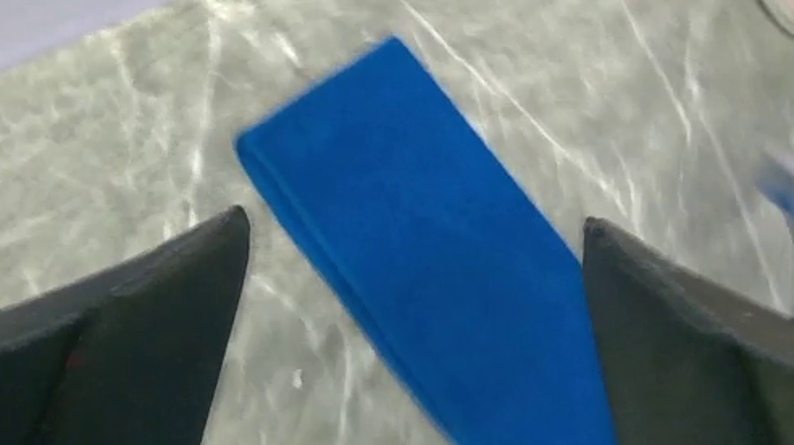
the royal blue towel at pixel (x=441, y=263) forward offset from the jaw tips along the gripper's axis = 14.0 cm
